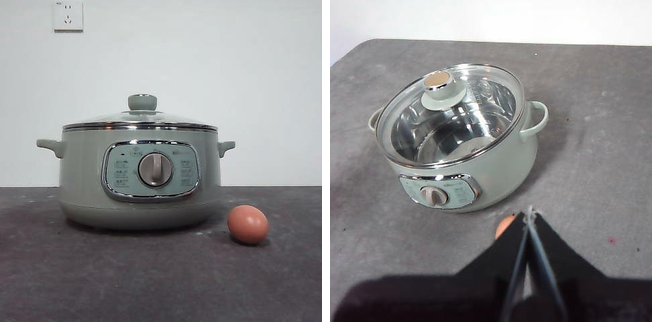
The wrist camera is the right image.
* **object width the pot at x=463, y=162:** 216 mm.
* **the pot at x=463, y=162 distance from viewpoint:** 399 mm.
